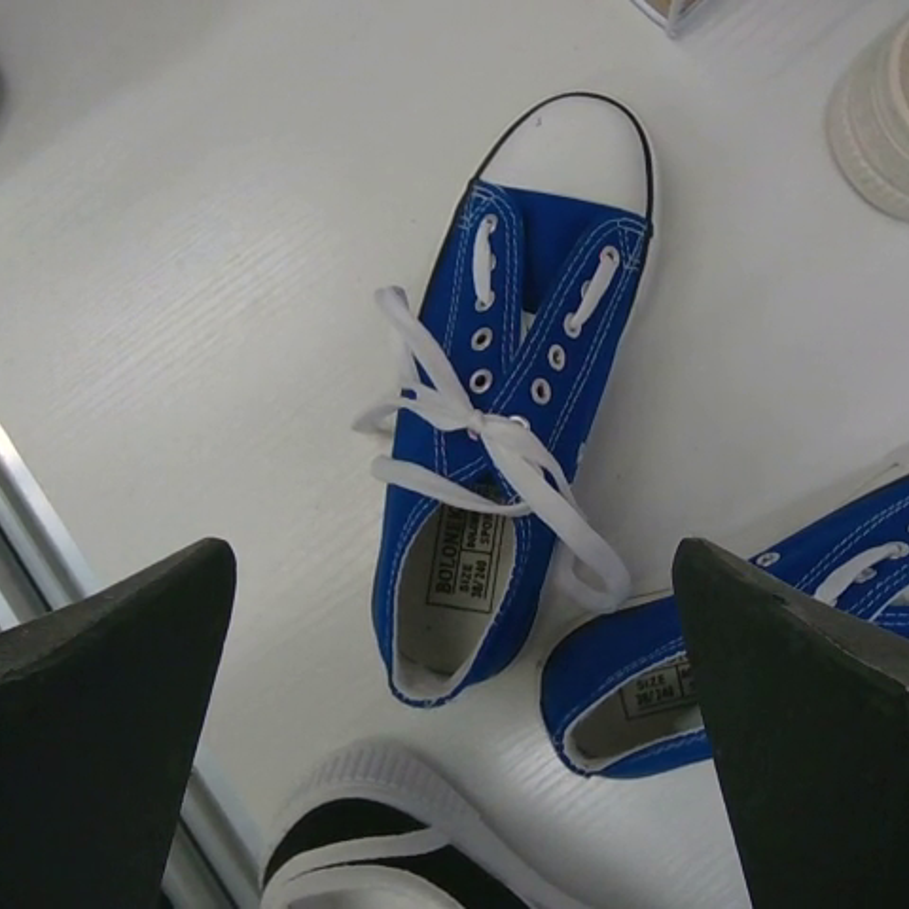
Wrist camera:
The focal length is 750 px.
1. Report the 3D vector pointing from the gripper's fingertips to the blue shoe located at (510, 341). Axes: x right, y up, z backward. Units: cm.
(1.9, 6.4, -12.7)
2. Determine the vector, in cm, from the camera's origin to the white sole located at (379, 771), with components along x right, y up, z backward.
(-3.6, -12.4, -29.6)
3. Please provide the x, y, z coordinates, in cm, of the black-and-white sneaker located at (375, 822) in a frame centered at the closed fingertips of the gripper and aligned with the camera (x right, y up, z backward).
(-3.0, -11.0, -11.6)
